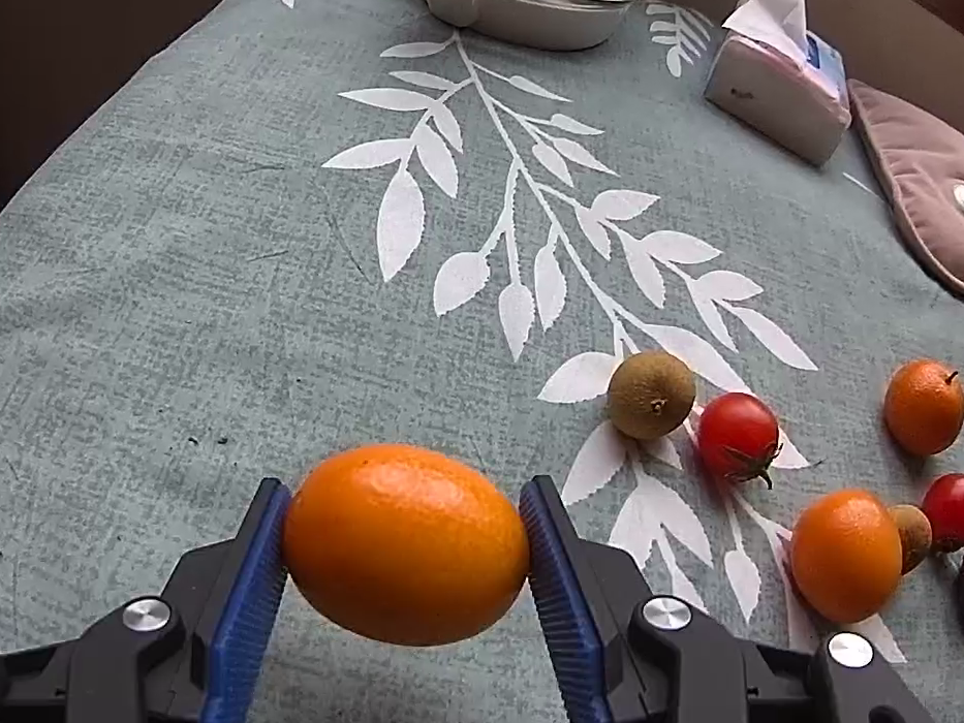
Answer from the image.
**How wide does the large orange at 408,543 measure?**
4.2cm.

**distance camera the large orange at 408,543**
9.6cm.

